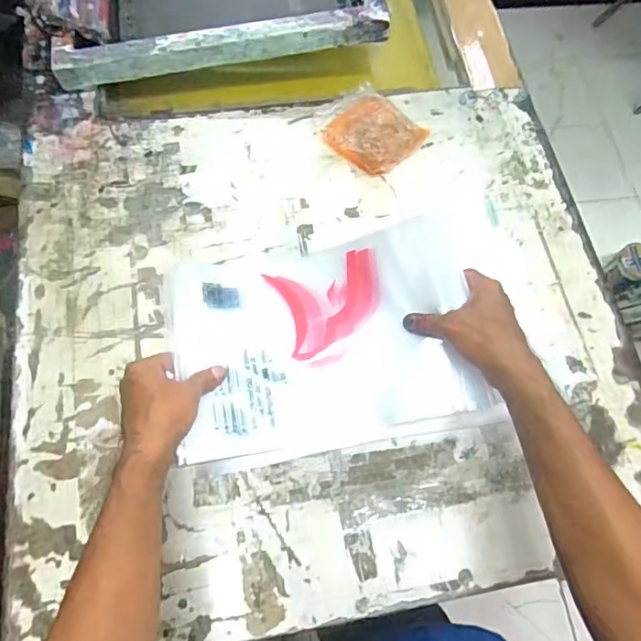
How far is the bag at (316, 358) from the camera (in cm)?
55.0
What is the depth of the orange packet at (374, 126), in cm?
71.8
